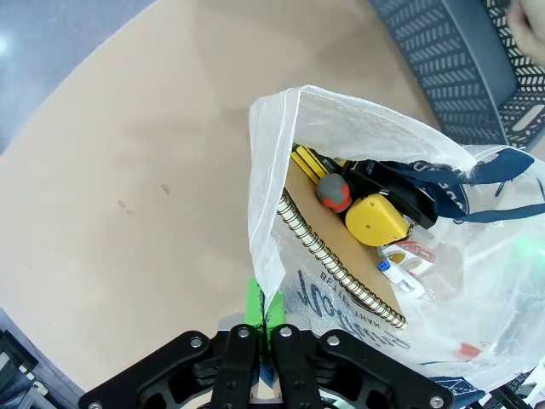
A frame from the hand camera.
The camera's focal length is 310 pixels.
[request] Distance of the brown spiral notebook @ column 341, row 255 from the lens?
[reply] Depth: 9.6 inches.
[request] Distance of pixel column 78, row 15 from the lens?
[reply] Depth: 38.7 inches.
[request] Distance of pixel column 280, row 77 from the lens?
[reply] Depth: 12.8 inches.
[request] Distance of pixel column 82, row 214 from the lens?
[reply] Depth: 13.2 inches.
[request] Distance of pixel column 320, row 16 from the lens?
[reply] Depth: 12.2 inches.
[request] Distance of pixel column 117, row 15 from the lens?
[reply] Depth: 40.1 inches.
